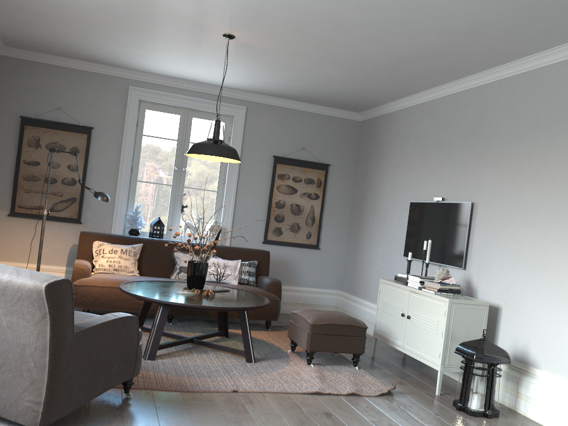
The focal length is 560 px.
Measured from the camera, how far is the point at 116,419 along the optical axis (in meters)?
3.09

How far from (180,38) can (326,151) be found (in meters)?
2.86

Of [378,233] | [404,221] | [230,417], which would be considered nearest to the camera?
[230,417]

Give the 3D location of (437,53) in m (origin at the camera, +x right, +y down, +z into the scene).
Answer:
(1.27, -1.33, 4.70)

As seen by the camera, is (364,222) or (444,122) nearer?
(444,122)

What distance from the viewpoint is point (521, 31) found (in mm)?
4004

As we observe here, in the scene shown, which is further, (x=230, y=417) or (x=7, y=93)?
(x=7, y=93)

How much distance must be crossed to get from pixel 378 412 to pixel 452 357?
94 cm

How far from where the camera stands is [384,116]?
22.8 feet

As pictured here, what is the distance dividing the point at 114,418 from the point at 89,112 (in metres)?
4.35

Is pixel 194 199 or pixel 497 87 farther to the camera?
pixel 194 199

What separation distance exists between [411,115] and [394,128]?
1.24ft

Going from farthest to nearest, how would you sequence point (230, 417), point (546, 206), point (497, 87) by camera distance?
point (497, 87) → point (546, 206) → point (230, 417)

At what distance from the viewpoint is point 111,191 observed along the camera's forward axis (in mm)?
6631

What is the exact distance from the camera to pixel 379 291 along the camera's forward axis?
17.8 ft

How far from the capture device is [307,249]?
7.40m

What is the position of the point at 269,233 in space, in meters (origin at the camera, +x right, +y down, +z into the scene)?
(-0.19, 0.27, 7.22)

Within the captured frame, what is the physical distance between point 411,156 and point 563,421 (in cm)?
319

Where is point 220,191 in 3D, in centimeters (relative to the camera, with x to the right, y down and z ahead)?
(-80, -27, 707)

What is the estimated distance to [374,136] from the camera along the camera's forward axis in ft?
23.4

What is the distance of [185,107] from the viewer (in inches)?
272

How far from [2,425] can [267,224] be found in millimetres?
4628

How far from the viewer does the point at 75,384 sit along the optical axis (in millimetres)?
2897
